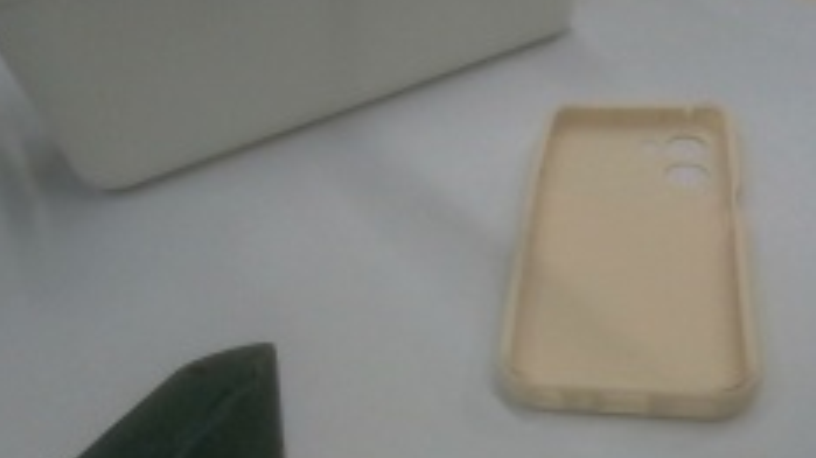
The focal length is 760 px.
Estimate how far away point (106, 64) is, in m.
0.300
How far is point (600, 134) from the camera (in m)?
0.341
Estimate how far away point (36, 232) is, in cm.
32.4
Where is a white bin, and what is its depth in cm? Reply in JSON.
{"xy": [267, 22], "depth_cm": 32.2}
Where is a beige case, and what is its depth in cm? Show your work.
Pixel: (635, 260)
Edge pixels: (513, 262), (744, 262)
Apparent size = 744 - 513 = 231 px
Actual size ~ 8.3 cm
Depth = focal length * actual size / apparent size = 760 * 8.3 / 231 = 27.3 cm
